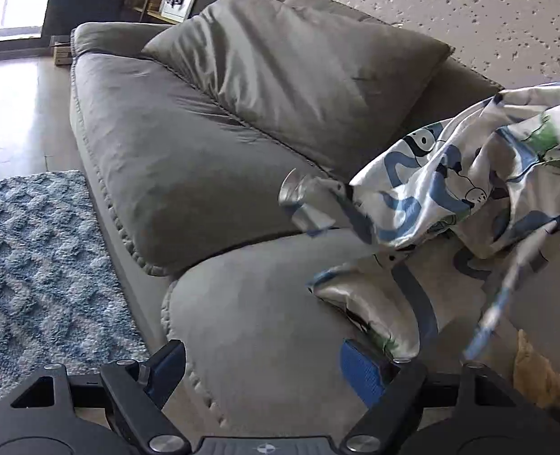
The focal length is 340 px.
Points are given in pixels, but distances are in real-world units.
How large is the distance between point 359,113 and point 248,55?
1.247 feet

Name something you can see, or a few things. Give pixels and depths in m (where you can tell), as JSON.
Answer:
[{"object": "grey sofa seat", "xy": [263, 308]}, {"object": "garment", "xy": [467, 182]}, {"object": "large grey cushion", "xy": [290, 78], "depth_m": 0.774}]

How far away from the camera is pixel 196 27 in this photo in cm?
96.7

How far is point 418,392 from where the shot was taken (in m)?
0.07

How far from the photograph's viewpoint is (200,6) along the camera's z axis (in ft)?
4.54

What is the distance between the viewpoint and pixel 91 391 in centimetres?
7.3

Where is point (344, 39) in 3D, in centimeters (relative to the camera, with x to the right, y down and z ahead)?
(16.8, -48.6, 75.2)

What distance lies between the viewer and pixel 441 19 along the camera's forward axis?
2.721 feet

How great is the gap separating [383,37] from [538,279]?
69.0cm

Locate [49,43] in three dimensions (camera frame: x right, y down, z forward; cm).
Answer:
(-175.2, -150.5, 183.7)

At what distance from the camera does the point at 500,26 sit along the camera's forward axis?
2.278 feet

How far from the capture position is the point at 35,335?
59.5cm

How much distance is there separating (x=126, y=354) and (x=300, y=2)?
130.3 cm

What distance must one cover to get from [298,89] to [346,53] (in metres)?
0.15

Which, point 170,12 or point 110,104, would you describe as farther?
point 170,12

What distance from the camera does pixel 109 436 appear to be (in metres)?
0.05

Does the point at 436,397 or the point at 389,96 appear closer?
the point at 436,397

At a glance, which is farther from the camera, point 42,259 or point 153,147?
point 42,259
